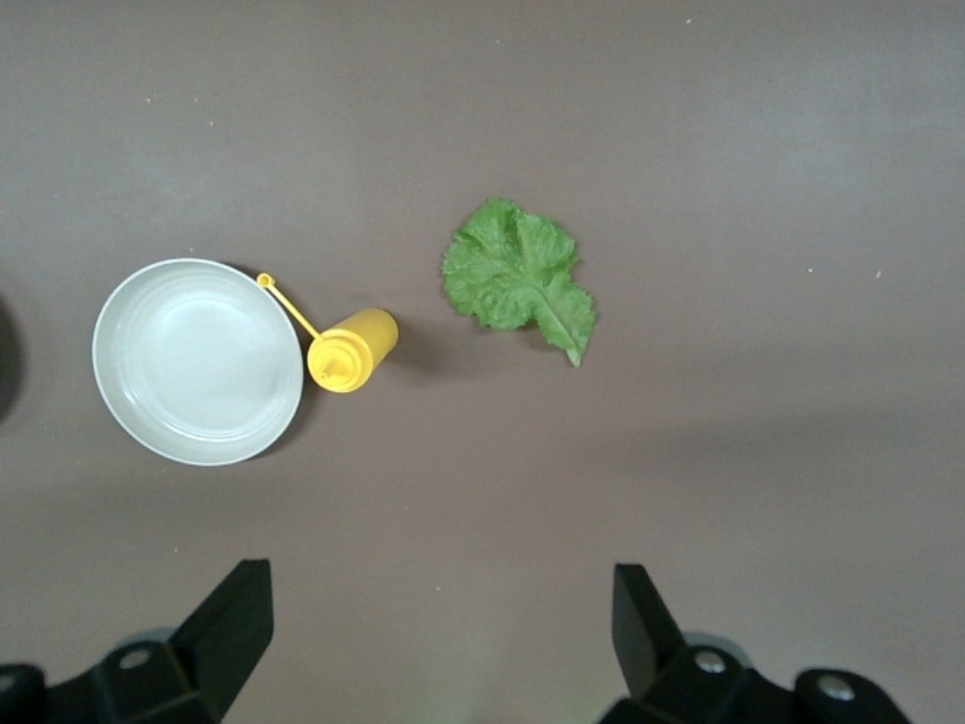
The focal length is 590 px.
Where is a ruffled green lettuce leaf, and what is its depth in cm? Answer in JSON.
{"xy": [520, 279], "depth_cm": 53.5}
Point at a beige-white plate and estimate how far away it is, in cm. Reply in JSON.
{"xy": [196, 364], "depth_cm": 55.9}
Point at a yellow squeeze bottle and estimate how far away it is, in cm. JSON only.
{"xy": [350, 350], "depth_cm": 40.9}
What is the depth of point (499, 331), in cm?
55.5
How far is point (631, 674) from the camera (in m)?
0.129
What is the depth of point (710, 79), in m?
0.509
